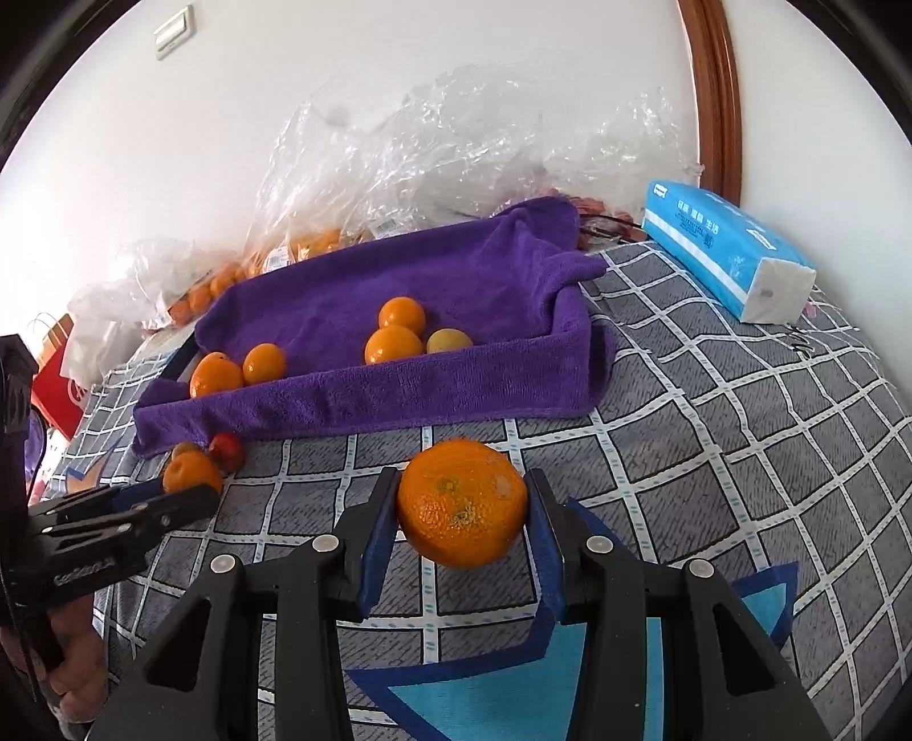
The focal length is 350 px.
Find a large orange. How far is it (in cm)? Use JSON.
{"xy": [463, 497], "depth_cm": 9.5}
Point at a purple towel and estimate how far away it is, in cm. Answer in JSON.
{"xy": [499, 279], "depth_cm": 27.6}
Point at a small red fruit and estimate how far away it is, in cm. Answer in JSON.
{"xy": [226, 448], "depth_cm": 17.1}
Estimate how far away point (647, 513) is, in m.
0.12
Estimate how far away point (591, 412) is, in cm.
16.7
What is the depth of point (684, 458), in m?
0.13
